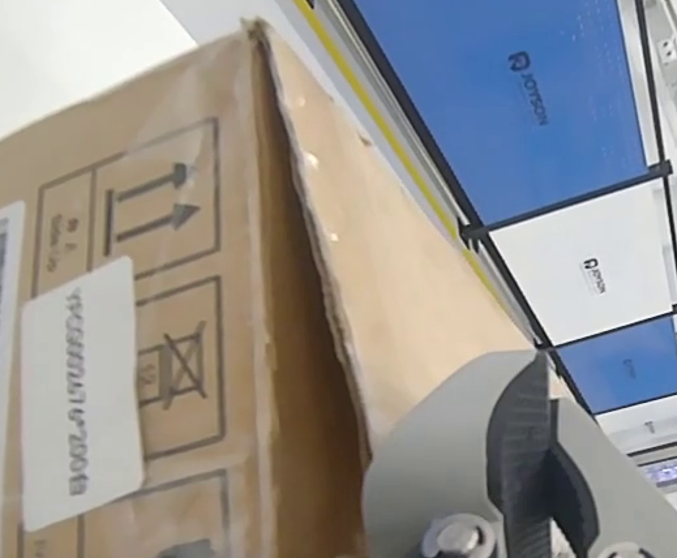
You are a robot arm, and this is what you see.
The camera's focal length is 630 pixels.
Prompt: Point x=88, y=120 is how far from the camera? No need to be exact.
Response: Maybe 17 cm.

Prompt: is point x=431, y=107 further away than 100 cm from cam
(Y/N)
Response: Y

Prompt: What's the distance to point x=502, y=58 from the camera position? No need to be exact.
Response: 262 cm.

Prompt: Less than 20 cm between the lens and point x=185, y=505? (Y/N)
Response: Y

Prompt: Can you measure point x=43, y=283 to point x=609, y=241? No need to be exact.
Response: roughly 345 cm

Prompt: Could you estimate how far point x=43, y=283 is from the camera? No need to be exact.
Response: It's 15 cm away.

